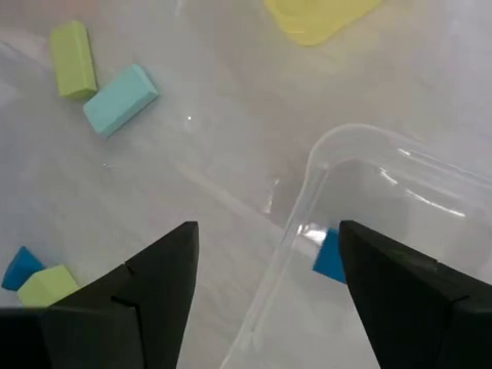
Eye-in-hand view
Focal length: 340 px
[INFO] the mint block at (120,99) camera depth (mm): 272
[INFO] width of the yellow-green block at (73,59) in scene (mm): 34
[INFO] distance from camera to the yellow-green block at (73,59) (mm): 281
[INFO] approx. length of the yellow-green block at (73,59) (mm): 63
